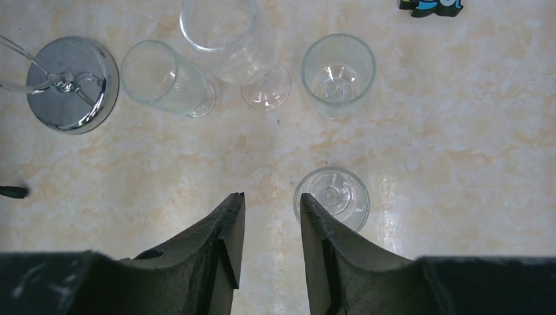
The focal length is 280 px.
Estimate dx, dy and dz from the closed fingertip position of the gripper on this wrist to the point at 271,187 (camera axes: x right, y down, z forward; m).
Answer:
(-0.005, 0.016, 0.229)

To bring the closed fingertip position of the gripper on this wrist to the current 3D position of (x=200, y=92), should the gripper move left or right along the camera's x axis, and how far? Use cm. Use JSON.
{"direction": "left", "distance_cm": 8.9}

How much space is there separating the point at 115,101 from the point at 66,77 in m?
0.076

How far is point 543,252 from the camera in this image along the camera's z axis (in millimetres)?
321

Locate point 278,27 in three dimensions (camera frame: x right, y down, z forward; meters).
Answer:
(0.000, -0.181, 0.386)

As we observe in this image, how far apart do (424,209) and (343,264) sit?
329 mm

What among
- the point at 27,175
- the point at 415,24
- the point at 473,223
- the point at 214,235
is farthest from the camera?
the point at 27,175

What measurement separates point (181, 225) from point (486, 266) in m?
0.405

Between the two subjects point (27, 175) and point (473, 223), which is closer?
point (473, 223)

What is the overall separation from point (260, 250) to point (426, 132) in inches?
10.19

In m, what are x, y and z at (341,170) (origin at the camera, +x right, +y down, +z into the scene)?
(0.080, 0.015, 0.360)

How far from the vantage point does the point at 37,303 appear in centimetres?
3.0

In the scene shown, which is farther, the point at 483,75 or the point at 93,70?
the point at 93,70

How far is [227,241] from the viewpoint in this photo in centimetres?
9.3

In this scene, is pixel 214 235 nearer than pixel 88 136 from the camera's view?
Yes

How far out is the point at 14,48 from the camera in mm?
450

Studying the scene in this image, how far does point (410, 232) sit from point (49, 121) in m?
0.530

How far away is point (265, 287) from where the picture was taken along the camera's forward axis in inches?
14.67

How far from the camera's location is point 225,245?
0.089 metres

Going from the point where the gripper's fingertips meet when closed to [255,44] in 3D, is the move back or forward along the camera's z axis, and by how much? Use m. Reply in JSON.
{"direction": "forward", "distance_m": 0.076}

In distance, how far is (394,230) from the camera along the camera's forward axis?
1.145 feet

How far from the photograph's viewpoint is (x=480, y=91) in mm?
341

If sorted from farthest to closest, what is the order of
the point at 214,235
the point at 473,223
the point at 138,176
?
the point at 138,176
the point at 473,223
the point at 214,235

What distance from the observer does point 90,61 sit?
414 millimetres

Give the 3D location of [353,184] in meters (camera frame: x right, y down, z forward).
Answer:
(0.094, 0.031, 0.355)

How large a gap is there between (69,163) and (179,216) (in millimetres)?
200

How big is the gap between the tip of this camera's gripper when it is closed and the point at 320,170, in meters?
0.222
